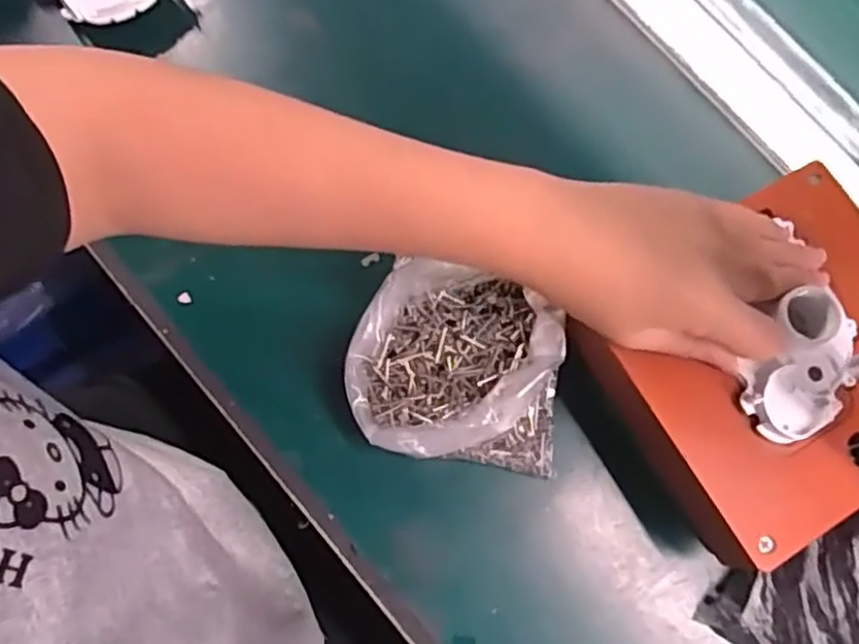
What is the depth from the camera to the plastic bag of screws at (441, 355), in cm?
37.8
